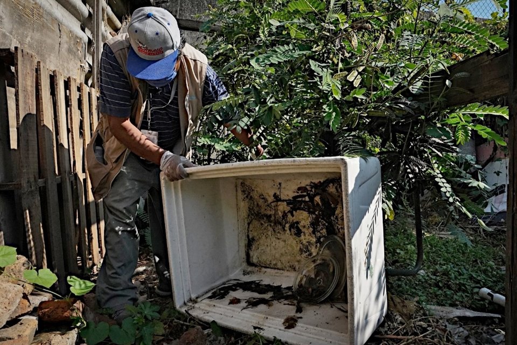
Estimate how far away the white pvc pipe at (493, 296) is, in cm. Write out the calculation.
Edge pixels: (478, 290), (505, 302)
Physical span ≈ 15.0 cm
Span in pixels = √((505 − 478)² + (302 − 290)²) = 30 px
Focal length ≈ 390 px
Depth = focal length × physical span ÷ span in pixels = 390 × 15.0 ÷ 30 = 195.0 cm
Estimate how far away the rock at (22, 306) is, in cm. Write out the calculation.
Edge pixels: (25, 294), (9, 320)
Physical span ≈ 12.4 cm
Span in pixels = √((25 − 9)² + (320 − 294)²) = 31 px
Depth = focal length × physical span ÷ span in pixels = 390 × 12.4 ÷ 31 = 156.0 cm
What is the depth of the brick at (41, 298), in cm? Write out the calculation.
Edge pixels: (30, 305), (51, 294)
Physical span ≈ 10.8 cm
Span in pixels = √((51 − 30)² + (305 − 294)²) = 24 px
Depth = focal length × physical span ÷ span in pixels = 390 × 10.8 ÷ 24 = 175.5 cm
